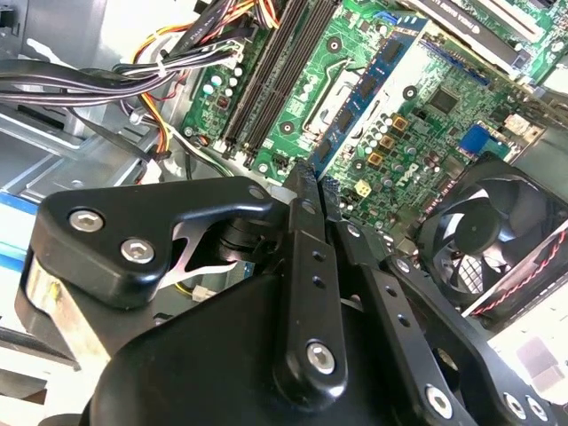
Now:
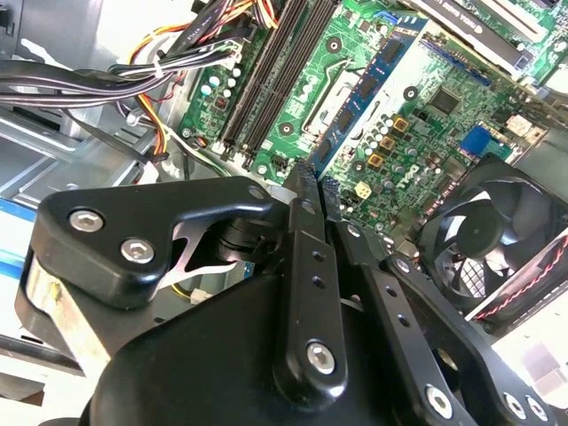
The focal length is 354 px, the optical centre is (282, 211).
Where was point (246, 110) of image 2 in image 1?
[247, 109]
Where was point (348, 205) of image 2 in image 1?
[348, 203]
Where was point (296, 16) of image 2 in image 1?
[297, 16]
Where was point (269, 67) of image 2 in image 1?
[270, 67]
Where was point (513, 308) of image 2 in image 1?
[510, 304]
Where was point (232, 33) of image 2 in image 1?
[233, 33]
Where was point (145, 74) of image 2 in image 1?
[149, 74]
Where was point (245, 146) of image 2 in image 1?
[246, 145]
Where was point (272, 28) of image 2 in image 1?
[274, 29]
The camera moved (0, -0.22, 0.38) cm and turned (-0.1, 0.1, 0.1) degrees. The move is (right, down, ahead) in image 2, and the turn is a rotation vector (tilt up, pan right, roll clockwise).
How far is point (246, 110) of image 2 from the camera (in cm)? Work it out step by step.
Same point in image 1: (247, 109)
Lens distortion: small
Corrected for the turn = (247, 109) rotated by (0.1, -0.1, -0.1) degrees = (246, 108)
Shift in y = 108 - 110 = -2 px, too small to triangulate
Depth by eye ~ 28.4 cm
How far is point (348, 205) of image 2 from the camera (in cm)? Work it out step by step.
Same point in image 1: (348, 203)
Lens distortion: small
Corrected for the turn = (348, 203) rotated by (0.1, -0.1, -0.1) degrees = (347, 202)
Shift in y = 202 - 205 = -3 px, too small to triangulate
Depth by eye ~ 33.7 cm
